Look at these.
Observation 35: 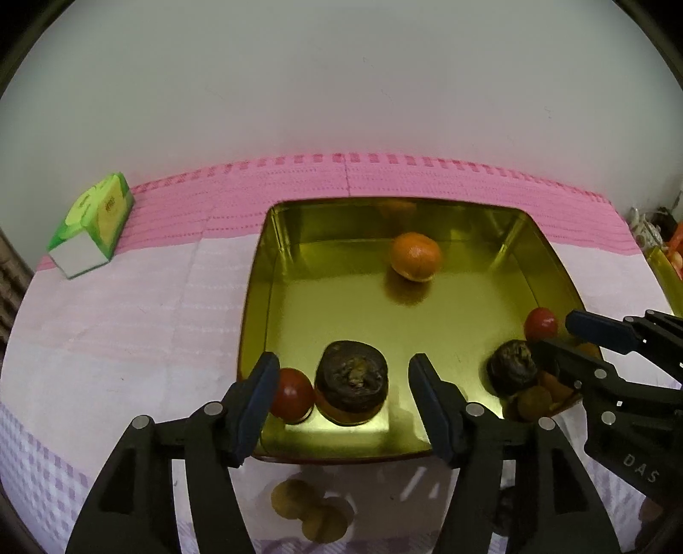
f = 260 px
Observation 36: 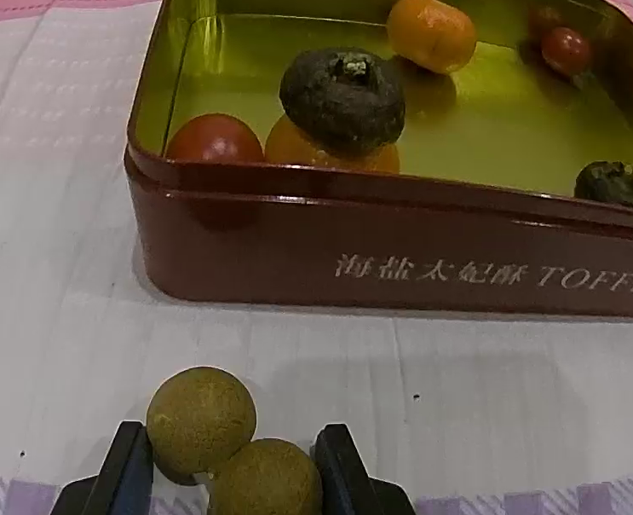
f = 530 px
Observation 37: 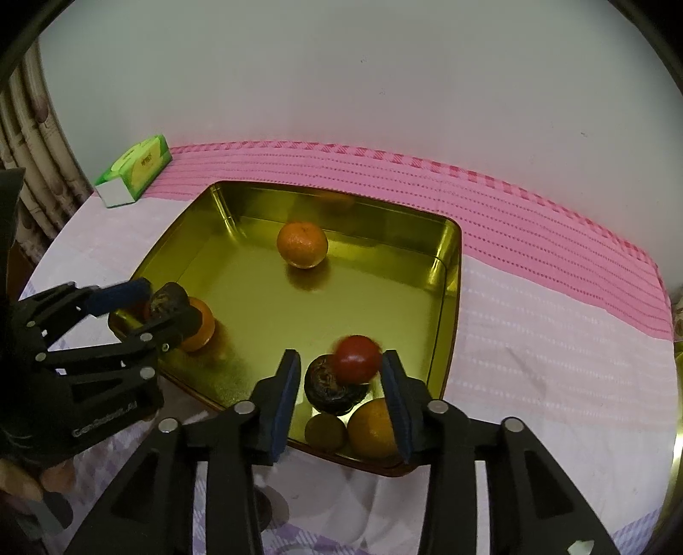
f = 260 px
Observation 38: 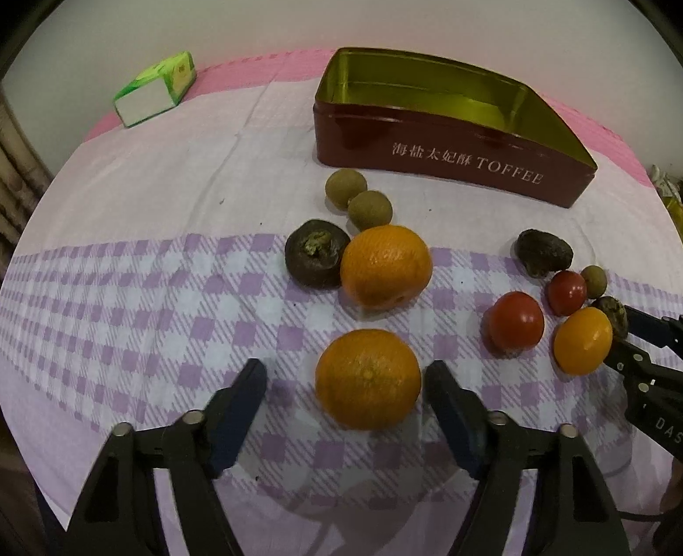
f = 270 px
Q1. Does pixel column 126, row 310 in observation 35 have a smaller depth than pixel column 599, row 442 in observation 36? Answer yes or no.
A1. No

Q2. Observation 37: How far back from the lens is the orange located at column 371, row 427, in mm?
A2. Around 123 mm

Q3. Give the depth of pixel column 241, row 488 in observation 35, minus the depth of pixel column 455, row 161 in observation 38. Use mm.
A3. -38 mm

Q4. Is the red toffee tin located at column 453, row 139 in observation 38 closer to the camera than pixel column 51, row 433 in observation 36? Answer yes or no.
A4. No

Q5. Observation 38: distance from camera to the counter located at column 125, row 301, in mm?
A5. Around 135 mm

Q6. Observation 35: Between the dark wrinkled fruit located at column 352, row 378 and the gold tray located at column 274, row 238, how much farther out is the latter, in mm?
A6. Around 91 mm

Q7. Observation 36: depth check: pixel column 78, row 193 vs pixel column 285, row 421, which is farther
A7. Pixel column 78, row 193

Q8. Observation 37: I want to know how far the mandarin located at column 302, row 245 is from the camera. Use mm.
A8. Around 198 mm

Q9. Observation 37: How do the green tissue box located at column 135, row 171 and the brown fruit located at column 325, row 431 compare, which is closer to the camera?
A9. The brown fruit

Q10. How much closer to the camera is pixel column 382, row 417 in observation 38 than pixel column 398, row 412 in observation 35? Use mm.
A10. 64 mm

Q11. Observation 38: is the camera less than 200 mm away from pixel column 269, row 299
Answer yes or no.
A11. Yes

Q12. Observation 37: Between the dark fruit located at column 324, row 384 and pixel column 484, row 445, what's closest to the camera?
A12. Pixel column 484, row 445

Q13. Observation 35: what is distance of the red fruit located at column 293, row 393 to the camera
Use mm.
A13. Around 132 mm

